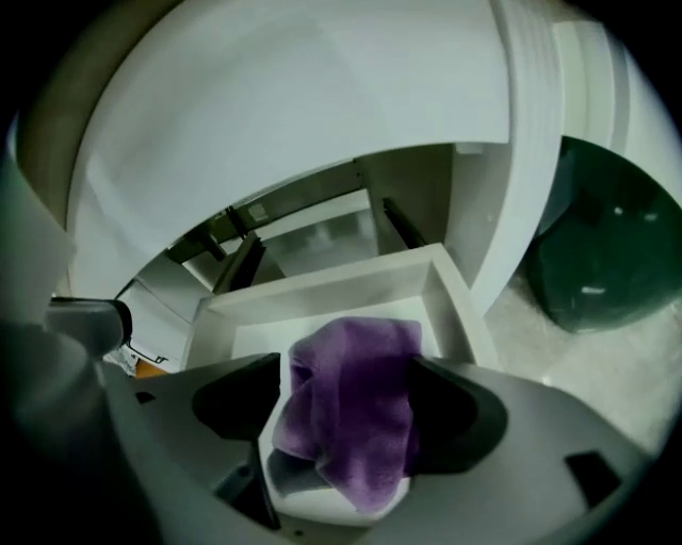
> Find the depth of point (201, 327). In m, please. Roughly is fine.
roughly 0.13 m
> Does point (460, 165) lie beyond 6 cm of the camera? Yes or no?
yes
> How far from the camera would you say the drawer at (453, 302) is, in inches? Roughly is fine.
roughly 4 in
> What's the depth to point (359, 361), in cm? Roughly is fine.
roughly 9 cm
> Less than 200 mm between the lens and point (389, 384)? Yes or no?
yes
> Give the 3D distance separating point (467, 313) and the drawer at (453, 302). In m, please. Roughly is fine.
roughly 0.01 m
